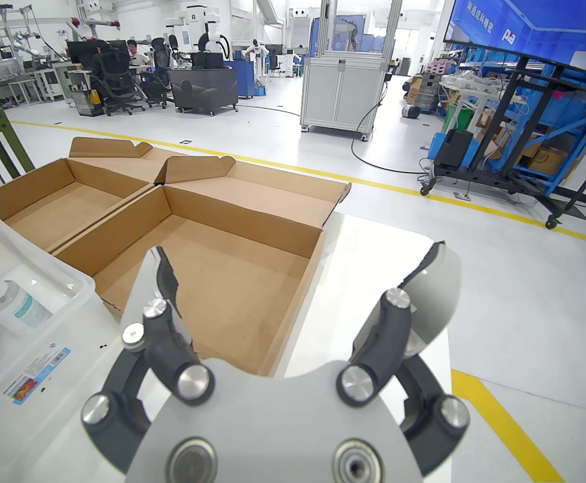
The spot at [412, 234] is how far from the camera? Report lengths in centimetres. Use a full sentence.
Seen from the camera, the spot at [412, 234] lies at a depth of 42.4 cm.
What distance separates the spot at [196, 163] from the camera? Report lengths in centimetres. Use a full sentence.
Seen from the camera, the spot at [196, 163] lies at a depth of 48.4 cm.
The spot at [62, 420] and the spot at [155, 462]: which one is nearer to the camera? Use a full sentence.
Between the spot at [62, 420] and the spot at [155, 462], the one that comes first in depth is the spot at [155, 462].
